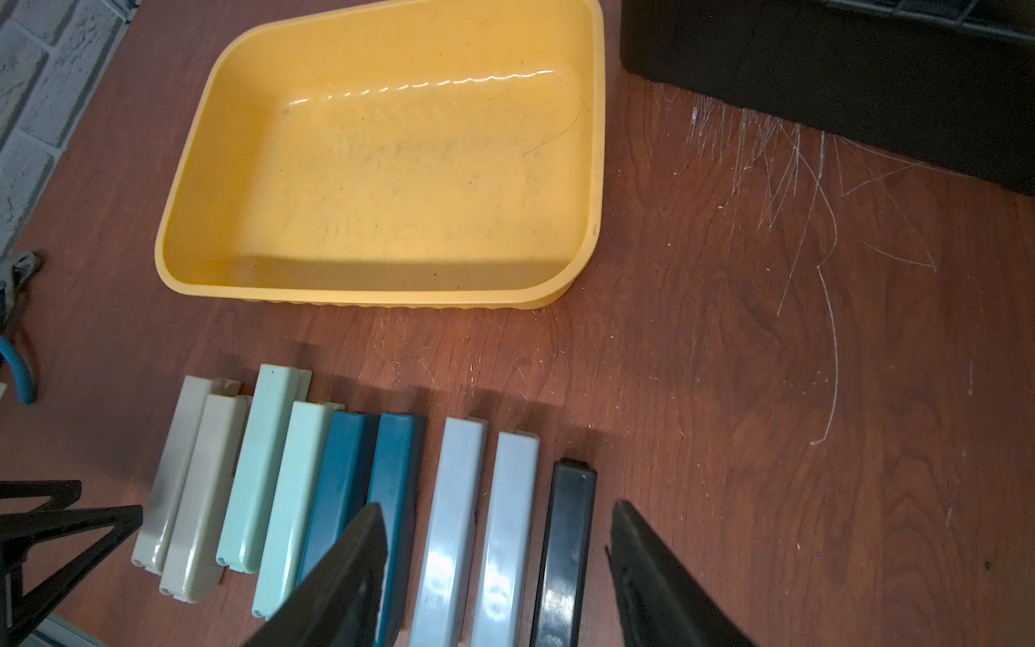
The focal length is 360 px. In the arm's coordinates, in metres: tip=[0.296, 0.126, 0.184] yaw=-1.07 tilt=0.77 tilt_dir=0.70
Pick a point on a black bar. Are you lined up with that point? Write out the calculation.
Black bar: pixel (573, 490)
Going straight down, the gripper lands at: (550, 469)
Offset right in the picture ≈ 0.016 m
Offset up in the picture ≈ -0.008 m
Picture right, in the arm's axes = (cos(yaw), sin(yaw)) = (cos(-1.07), sin(-1.07)) = (0.480, -0.877)
Picture up, in the arm's axes = (-sin(yaw), cos(yaw)) = (0.877, 0.480)
Move = offset right * picture right + offset up * picture up = 0.016 * (0.480, -0.877) + (-0.008) * (0.877, 0.480) = (0.001, -0.018) m
Goal = tip + move = (0.296, 0.126) + (0.001, -0.018) = (0.297, 0.108) m
Length of the move = sqrt(0.001^2 + (-0.018)^2) = 0.018 m
Lined up (within 0.02 m)? 0.018 < 0.02, so yes
